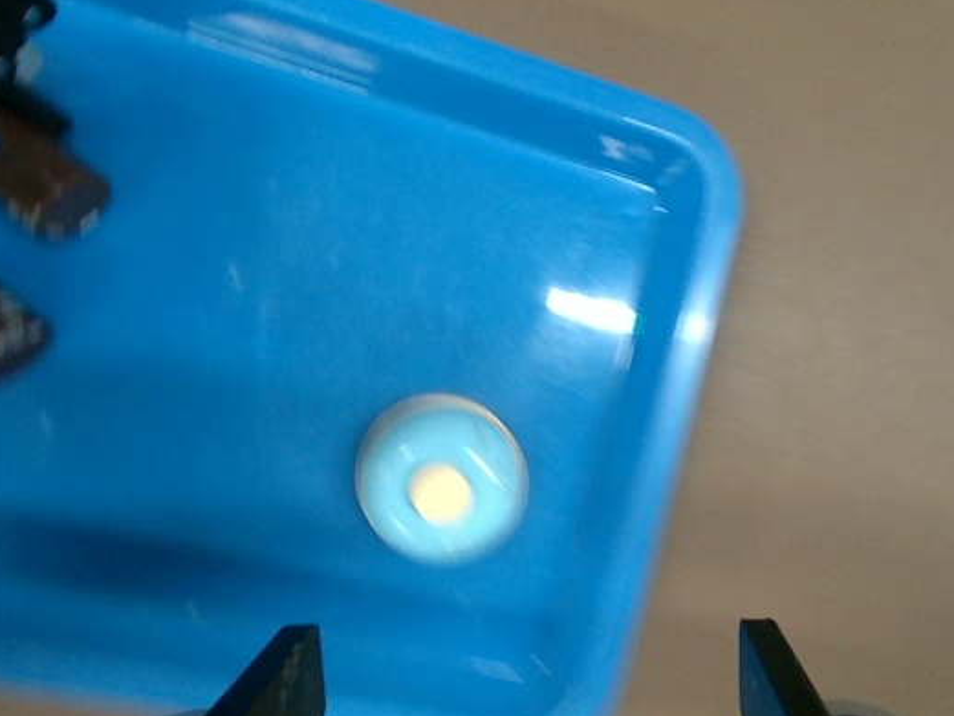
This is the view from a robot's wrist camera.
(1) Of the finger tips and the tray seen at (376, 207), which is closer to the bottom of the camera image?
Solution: the finger tips
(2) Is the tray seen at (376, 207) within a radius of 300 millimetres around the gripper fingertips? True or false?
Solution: true
